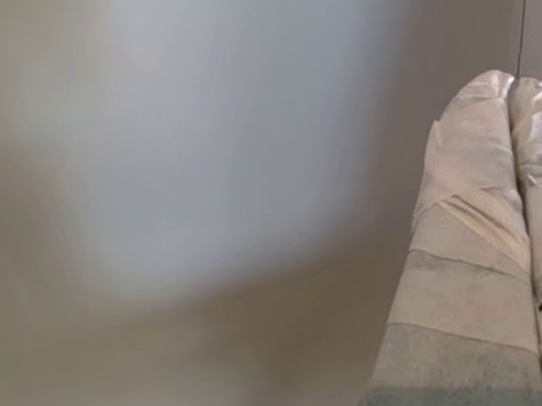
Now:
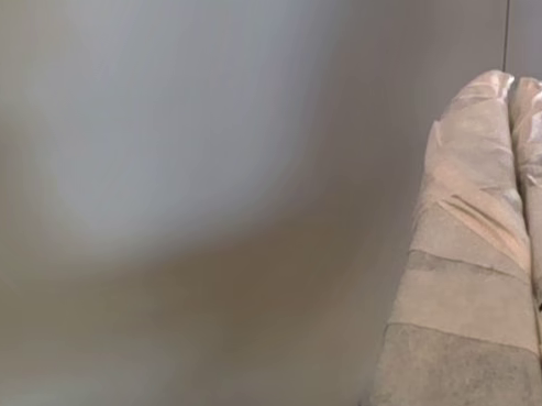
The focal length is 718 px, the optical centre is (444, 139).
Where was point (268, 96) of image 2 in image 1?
[247, 184]
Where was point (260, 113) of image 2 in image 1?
[238, 203]
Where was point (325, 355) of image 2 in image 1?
out of view
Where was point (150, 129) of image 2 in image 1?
[109, 230]
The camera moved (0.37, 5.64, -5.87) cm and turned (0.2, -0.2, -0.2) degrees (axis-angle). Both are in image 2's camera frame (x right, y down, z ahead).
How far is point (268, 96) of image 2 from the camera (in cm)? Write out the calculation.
In image 1: (247, 184)
Lens distortion: small
Corrected for the turn = (247, 184) rotated by (-0.2, 0.2, 0.2) degrees = (249, 186)
Shift in y = 186 - 96 = 90 px
Pixels from centre = 186 - 139 = 47 px
Depth = (focal length × move down - pixels from centre × move ahead) / shift = (718 × 5.64 - 47 × (-5.87)) / 90 = (4049.52 - (-275.89)) / 90 = 4325.41 / 90 = 48.1 cm
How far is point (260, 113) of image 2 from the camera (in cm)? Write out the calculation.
In image 1: (238, 203)
Lens distortion: small
Corrected for the turn = (238, 203) rotated by (-0.2, 0.2, 0.2) degrees = (240, 205)
Shift in y = 205 - 113 = 92 px
Pixels from centre = 205 - 139 = 66 px
Depth = (focal length × move down - pixels from centre × move ahead) / shift = (718 × 5.64 - 66 × (-5.87)) / 92 = (4049.52 - (-387.42)) / 92 = 4436.94 / 92 = 48.2 cm
